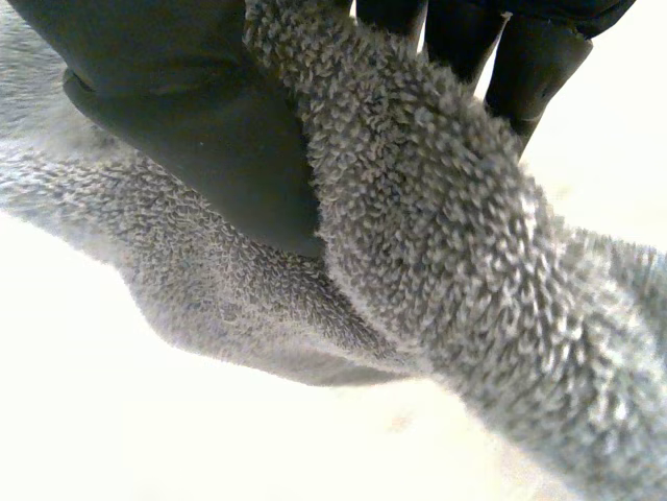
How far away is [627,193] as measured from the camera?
1.719 ft

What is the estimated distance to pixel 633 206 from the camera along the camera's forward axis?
518 millimetres

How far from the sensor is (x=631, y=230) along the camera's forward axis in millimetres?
515

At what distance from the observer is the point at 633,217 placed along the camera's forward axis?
20.33 inches

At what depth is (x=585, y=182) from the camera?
54.2 cm

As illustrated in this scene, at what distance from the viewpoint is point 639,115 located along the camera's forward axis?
0.527 m

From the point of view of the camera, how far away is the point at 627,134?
52.9cm

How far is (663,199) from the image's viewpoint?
507mm

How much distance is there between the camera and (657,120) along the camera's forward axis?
1.701 feet
